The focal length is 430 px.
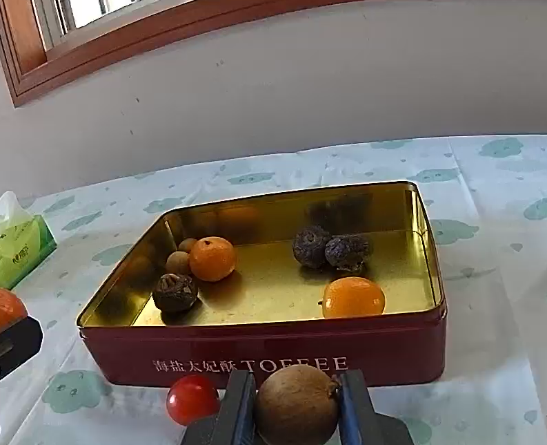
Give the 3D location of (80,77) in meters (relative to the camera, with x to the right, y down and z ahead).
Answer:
(-0.421, -0.327, 0.827)

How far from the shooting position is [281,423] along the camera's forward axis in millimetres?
104

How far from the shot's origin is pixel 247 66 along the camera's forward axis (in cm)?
73.5

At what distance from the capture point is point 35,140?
952 mm

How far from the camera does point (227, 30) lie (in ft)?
2.34

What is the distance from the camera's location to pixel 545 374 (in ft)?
0.65

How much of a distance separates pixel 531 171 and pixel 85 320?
1.604 feet

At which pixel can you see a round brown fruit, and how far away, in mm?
(298, 409), 104 mm

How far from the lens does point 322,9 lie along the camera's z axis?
0.65m

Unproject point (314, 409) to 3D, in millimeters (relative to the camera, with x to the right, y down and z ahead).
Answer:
(11, 49, 105)

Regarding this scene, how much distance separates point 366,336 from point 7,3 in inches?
43.38

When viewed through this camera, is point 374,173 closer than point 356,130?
Yes

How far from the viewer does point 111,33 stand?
2.503 ft

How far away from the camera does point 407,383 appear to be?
0.730 feet

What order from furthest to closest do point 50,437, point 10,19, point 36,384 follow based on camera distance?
point 10,19, point 36,384, point 50,437

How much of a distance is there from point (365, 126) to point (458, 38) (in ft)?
0.74

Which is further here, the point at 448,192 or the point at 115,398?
the point at 448,192
